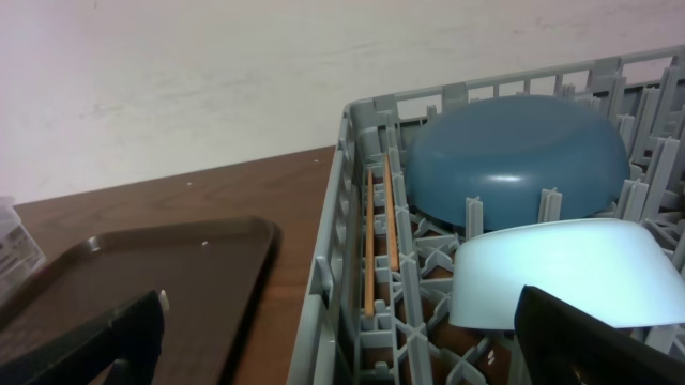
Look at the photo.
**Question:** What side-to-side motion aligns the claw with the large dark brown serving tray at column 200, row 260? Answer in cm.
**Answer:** 16.4 centimeters to the left

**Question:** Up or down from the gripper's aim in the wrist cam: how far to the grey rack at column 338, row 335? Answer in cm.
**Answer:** 10.0 centimeters down

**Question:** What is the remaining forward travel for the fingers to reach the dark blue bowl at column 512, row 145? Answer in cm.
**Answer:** Around 20.7 centimeters

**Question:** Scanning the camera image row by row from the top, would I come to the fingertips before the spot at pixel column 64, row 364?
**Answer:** Yes

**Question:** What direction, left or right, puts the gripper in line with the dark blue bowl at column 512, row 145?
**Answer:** Right

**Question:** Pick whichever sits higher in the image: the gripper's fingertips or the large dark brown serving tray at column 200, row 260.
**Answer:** The large dark brown serving tray at column 200, row 260

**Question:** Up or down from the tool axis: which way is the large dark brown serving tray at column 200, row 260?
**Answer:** Down

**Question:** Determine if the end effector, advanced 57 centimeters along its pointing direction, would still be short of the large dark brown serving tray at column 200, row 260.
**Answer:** No

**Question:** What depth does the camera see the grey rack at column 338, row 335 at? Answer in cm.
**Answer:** Around 21.6 centimeters

